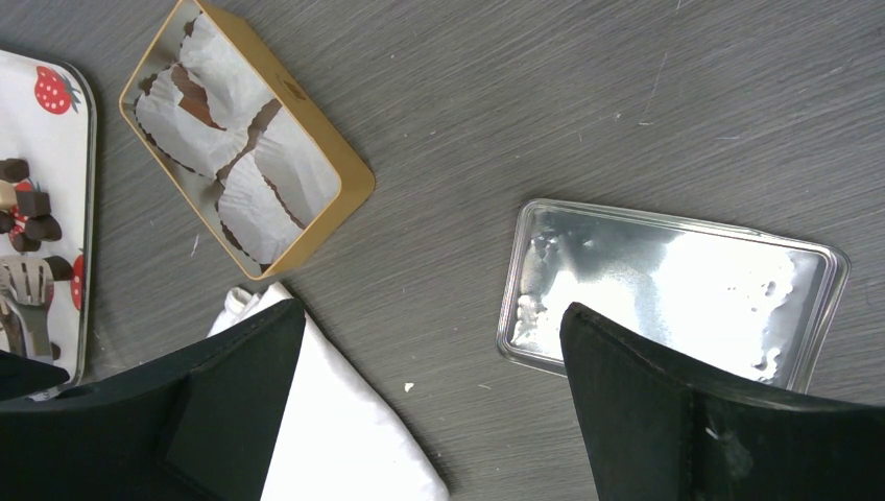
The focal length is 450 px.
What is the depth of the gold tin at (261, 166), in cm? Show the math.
Real size ≈ 20.6 cm
Opposite edges: (153, 39), (324, 241)
Size in the image = √((324 − 153)² + (241 − 39)²) = 265 px
Depth = focal length × real size ÷ size in the image = 450 × 20.6 ÷ 265 = 35.0 cm
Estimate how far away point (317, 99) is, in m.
0.357
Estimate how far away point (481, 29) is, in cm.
30.8
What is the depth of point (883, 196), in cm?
25.5
